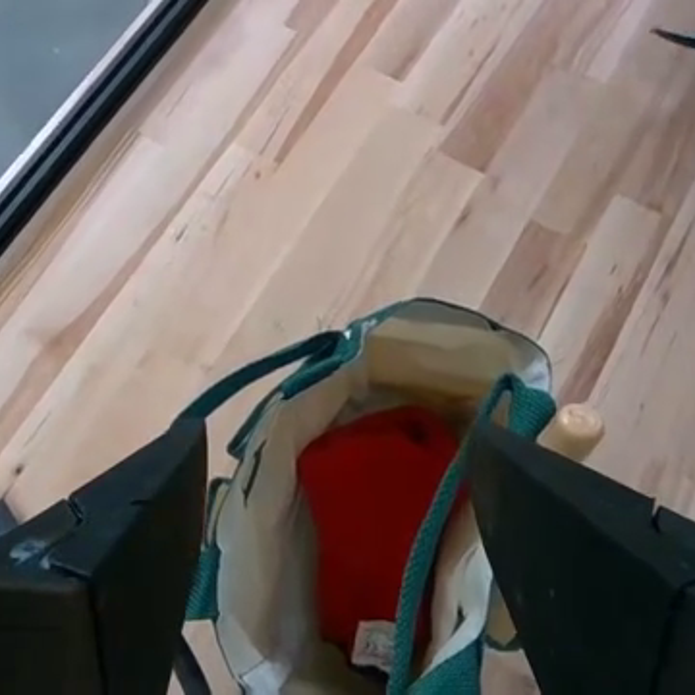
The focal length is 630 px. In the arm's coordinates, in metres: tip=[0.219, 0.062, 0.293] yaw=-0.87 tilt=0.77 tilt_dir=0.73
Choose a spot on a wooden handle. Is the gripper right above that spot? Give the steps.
Wooden handle: pixel (574, 429)
Going straight down, the gripper lands at: (311, 580)
Offset right in the picture ≈ 0.090 m
Offset up in the picture ≈ 0.039 m
Picture right, in the arm's axes = (cos(yaw), sin(yaw)) = (cos(-0.87), sin(-0.87)) = (0.645, -0.764)
Picture up, in the arm's axes = (-sin(yaw), cos(yaw)) = (0.764, 0.645)
Move = offset right × picture right + offset up × picture up = 0.090 × (0.645, -0.764) + 0.039 × (0.764, 0.645) = (0.088, -0.044) m
New position = tip + move = (0.219, 0.062) + (0.088, -0.044) = (0.307, 0.018) m
Length of the move = √(0.088² + (-0.044)²) = 0.098 m
Lined up (within 0.02 m)? 0.098 ≥ 0.02, so no
